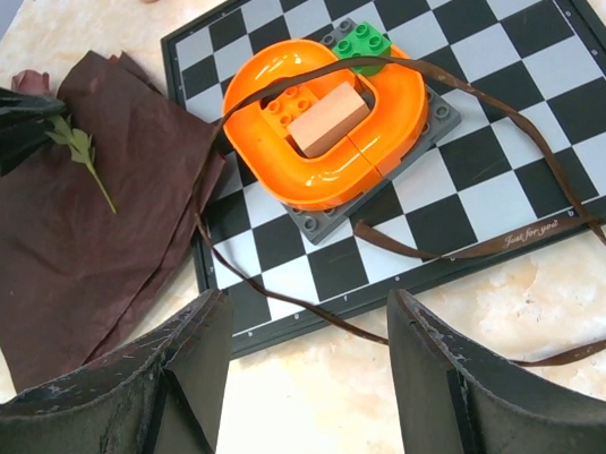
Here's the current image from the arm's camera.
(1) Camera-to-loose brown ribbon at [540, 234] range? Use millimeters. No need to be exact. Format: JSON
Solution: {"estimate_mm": 264}
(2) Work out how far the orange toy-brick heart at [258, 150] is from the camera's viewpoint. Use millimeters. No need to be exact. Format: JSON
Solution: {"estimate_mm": 346}
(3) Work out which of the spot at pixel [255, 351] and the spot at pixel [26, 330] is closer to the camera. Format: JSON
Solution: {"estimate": "spot at pixel [255, 351]"}
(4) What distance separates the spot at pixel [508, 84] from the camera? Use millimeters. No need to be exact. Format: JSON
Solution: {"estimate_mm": 314}
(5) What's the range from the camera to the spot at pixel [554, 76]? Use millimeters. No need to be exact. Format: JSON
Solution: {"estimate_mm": 303}
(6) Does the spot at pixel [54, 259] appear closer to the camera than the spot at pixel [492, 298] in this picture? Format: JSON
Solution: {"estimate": false}
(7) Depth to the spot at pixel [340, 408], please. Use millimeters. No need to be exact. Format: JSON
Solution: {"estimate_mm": 312}
